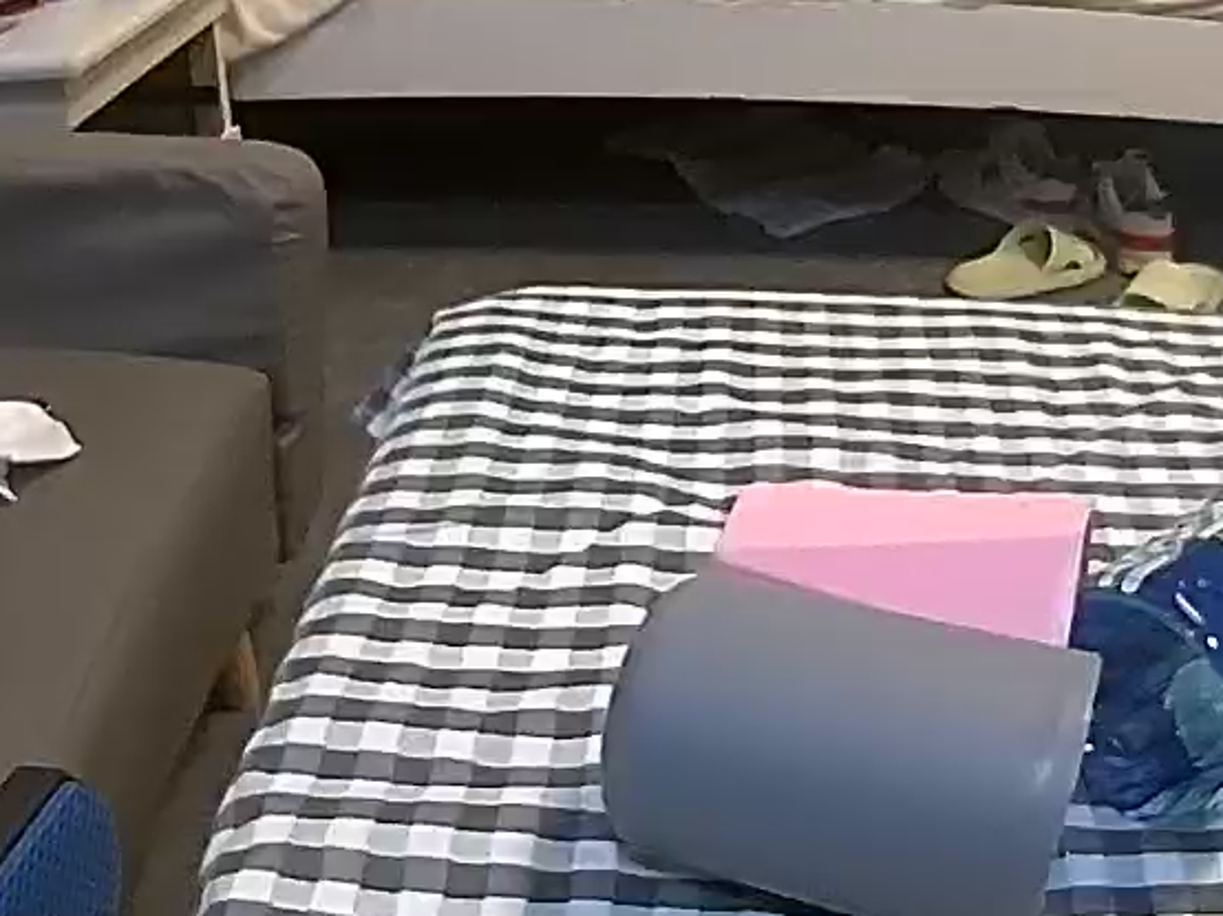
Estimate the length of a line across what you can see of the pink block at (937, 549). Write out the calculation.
Real size ≈ 9.6 cm
Opposite edges: (730, 515), (1083, 574)
Apparent size = sqrt((1083 - 730)^2 + (574 - 515)^2) = 358 px
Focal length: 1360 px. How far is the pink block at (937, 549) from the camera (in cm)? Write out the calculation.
Distance from the camera = focal length * real size / apparent size = 1360 * 9.6 / 358 = 36.5 cm
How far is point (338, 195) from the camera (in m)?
1.987
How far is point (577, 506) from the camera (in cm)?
44.3
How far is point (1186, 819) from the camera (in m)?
0.327
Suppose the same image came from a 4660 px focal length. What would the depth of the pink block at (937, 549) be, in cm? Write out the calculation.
Distance from the camera = focal length * real size / apparent size = 4660 * 9.6 / 358 = 125.0 cm
